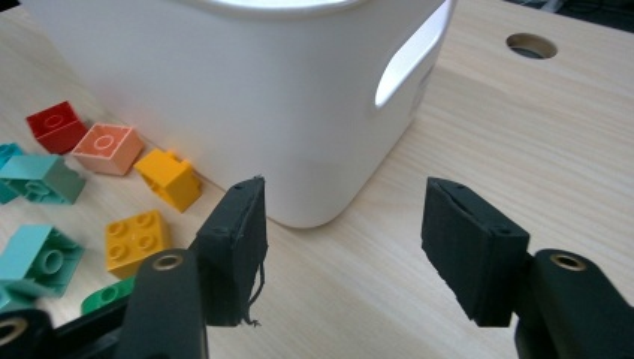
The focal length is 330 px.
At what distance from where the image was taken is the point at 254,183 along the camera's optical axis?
94 millimetres

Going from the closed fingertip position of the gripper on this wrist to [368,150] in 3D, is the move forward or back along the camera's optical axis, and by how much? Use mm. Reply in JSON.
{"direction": "forward", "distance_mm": 68}

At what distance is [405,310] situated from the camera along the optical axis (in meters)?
0.181

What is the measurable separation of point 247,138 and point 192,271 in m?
0.091

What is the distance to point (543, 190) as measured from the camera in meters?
0.228

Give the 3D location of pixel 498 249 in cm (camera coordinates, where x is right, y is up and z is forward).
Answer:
(3.8, -1.5, 6.8)

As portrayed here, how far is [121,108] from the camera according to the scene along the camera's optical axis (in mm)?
228

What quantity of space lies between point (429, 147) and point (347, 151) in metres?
0.126

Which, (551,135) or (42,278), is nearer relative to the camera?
(42,278)

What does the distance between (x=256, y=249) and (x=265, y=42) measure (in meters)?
0.061

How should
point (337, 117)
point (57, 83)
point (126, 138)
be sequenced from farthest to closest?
point (57, 83) → point (126, 138) → point (337, 117)

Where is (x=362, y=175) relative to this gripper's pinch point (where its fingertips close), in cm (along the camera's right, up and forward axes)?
(2.0, 0.9, 8.9)

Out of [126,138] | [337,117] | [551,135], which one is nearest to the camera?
[337,117]

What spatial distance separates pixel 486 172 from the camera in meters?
0.238

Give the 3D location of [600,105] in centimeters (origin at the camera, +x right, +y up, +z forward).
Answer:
(24.7, 6.4, 28.1)

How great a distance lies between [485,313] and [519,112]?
0.260 metres

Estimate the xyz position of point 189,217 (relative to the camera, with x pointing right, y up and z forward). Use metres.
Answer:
(-0.086, -0.026, 0.220)

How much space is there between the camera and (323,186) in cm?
16.5

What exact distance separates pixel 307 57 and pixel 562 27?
1.315ft

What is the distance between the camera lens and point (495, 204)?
0.221m

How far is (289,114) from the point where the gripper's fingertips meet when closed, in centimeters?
3.7

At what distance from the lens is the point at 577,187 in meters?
0.229

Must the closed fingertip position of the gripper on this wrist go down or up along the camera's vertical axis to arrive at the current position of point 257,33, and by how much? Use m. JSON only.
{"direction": "up", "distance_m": 0.050}

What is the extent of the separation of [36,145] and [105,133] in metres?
0.070

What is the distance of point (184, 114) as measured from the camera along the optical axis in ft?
0.543
